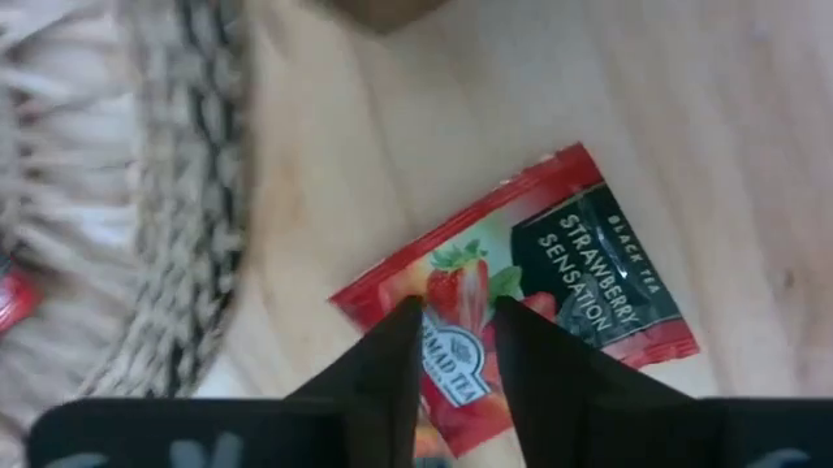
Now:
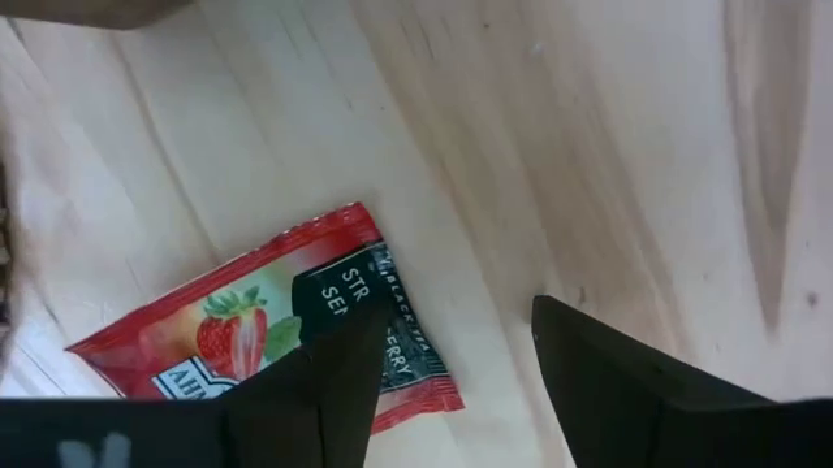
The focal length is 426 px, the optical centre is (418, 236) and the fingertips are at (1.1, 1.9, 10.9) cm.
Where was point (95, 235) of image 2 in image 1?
[317, 220]
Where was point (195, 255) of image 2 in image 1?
[403, 232]
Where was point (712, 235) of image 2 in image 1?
out of view
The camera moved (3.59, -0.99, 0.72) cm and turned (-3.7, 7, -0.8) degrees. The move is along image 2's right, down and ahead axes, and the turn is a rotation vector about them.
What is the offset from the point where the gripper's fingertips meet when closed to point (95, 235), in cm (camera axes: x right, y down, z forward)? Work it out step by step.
Same point in image 1: (317, 220)
Lens distortion: small
Corrected for the turn = (317, 220) rotated by (3.7, -7, 0.8) degrees = (260, 189)
Shift in x = 260 - 95 = 165 px
Pixels from centre = 260 - 418 = -158 px
Depth = (focal length * move right - pixels from centre * move ahead) / shift = (426 * 3.59 - (-158) * 0.72) / 165 = (1529.34 - (-113.76)) / 165 = 1643.1 / 165 = 10.0 cm
Right of the camera = (x - centre x) * depth / focal length = (95 - 418) * 10.0 / 426 = -7.6 cm
Down from the camera = (y - centre y) * depth / focal length = (235 - 236) * 10.0 / 426 = 0.0 cm
Offset = (right, down, depth) - fingertips = (-7.6, 0.0, 10.0) - (1.1, 1.9, 10.9) = (-8.7, -1.9, -0.9) cm
If I closed now, would that point be between the fingertips? no
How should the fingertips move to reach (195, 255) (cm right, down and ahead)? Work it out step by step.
Same point in image 1: (403, 232)
Lens distortion: small
Corrected for the turn = (403, 232) rotated by (3.7, -7, 0.8) degrees = (351, 204)
Shift in x = 351 - 195 = 156 px
Pixels from centre = 351 - 418 = -67 px
Depth = (focal length * move right - pixels from centre * move ahead) / shift = (426 * 3.59 - (-67) * 0.72) / 156 = (1529.34 - (-48.24)) / 156 = 1577.58 / 156 = 10.1 cm
Right of the camera = (x - centre x) * depth / focal length = (195 - 418) * 10.1 / 426 = -5.3 cm
Down from the camera = (y - centre y) * depth / focal length = (255 - 236) * 10.1 / 426 = 0.5 cm
Offset = (right, down, depth) - fingertips = (-5.3, 0.5, 10.1) - (1.1, 1.9, 10.9) = (-6.4, -1.4, -0.8) cm
If I closed now, would that point be between the fingertips? no
